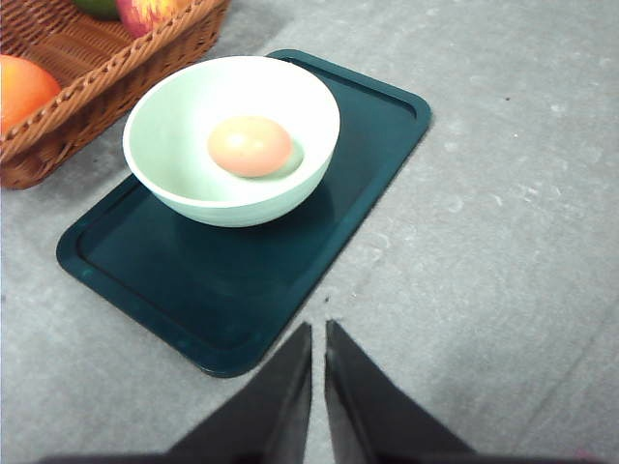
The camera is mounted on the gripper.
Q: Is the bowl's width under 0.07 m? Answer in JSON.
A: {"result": false}
